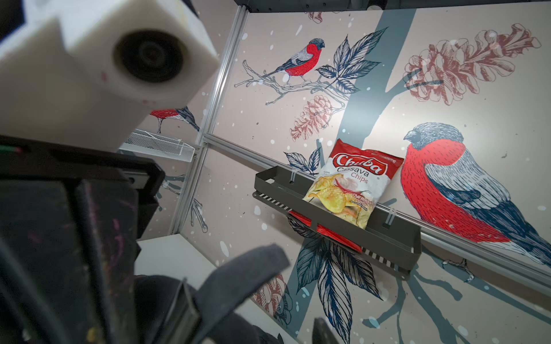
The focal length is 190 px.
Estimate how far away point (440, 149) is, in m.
0.486
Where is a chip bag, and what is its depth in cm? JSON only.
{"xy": [356, 173], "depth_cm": 48.4}
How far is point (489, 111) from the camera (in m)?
0.446
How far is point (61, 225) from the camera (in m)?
0.063
